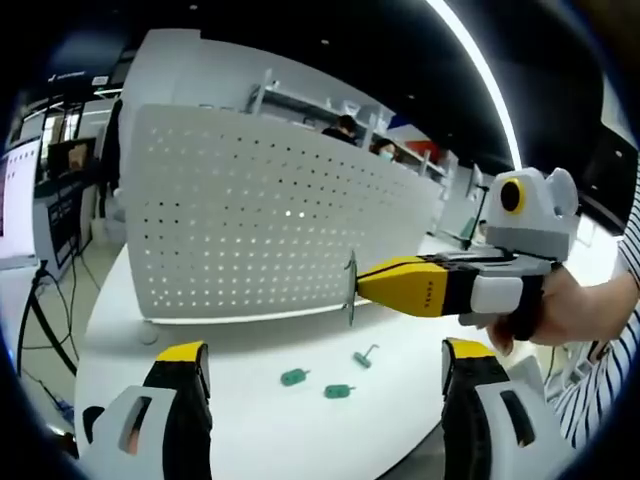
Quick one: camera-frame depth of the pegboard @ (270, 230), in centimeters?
Approximately 34.4 cm.
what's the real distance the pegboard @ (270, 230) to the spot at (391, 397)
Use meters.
Approximately 0.368 m.
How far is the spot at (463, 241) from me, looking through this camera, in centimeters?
Approximately 198.2 cm.
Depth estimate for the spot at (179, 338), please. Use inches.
Approximately 11.5 in.
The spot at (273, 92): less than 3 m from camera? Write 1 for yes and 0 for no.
1
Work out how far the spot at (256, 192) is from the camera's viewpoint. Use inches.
Approximately 12.0 in.
